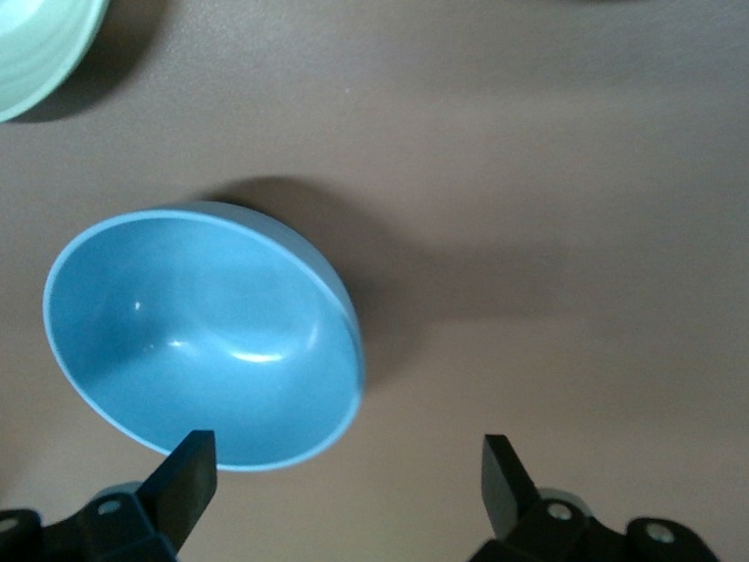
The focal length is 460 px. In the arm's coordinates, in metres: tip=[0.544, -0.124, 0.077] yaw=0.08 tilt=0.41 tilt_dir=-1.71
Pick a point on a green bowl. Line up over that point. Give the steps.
Green bowl: pixel (48, 35)
Spot straight below the gripper: (361, 392)
Gap right in the picture ≈ -0.120 m
Gap up in the picture ≈ 0.138 m
Picture right, in the arm's axes = (cos(yaw), sin(yaw)) = (cos(0.08), sin(0.08)) = (0.997, 0.080)
Picture up, in the arm's axes = (-sin(yaw), cos(yaw)) = (-0.080, 0.997)
Move = gap right × picture right + gap up × picture up = -0.120 × (0.997, 0.080) + 0.138 × (-0.080, 0.997) = (-0.131, 0.128) m
New position = tip + move = (0.544, -0.124) + (-0.131, 0.128) = (0.413, 0.004) m
Length of the move = √((-0.131)² + 0.128²) = 0.183 m
Already lined up (within 0.02 m)? 0.183 ≥ 0.02, so no
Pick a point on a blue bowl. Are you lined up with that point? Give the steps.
Blue bowl: pixel (196, 315)
Spot straight below the gripper: (361, 392)
Gap right in the picture ≈ -0.093 m
Gap up in the picture ≈ 0.009 m
Picture right, in the arm's axes = (cos(yaw), sin(yaw)) = (cos(0.08), sin(0.08)) = (0.997, 0.080)
Picture up, in the arm's axes = (-sin(yaw), cos(yaw)) = (-0.080, 0.997)
Move = gap right × picture right + gap up × picture up = -0.093 × (0.997, 0.080) + 0.009 × (-0.080, 0.997) = (-0.093, 0.002) m
New position = tip + move = (0.544, -0.124) + (-0.093, 0.002) = (0.451, -0.122) m
Length of the move = √((-0.093)² + 0.002²) = 0.093 m
Lined up (within 0.02 m)? 0.093 ≥ 0.02, so no
